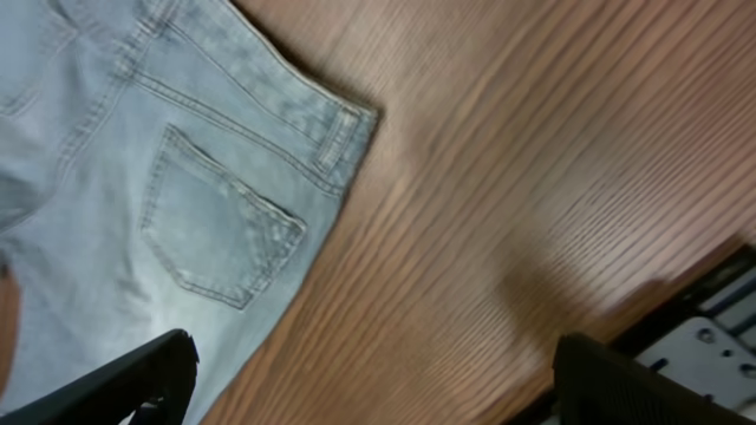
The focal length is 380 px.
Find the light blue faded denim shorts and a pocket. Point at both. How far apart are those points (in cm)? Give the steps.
Light blue faded denim shorts: pixel (182, 151), depth ~ 30.5 cm
Pocket: pixel (225, 237), depth ~ 32.3 cm
Gap across the image ~ 7.5 cm
Depth gap = 32.3 - 30.5 = 1.8 cm
Distance = sqrt(gap across the image**2 + depth gap**2) = sqrt(7.5**2 + 1.8**2) = 7.7 cm
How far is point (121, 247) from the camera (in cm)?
34.6
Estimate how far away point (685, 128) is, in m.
0.235
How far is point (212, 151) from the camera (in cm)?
30.0
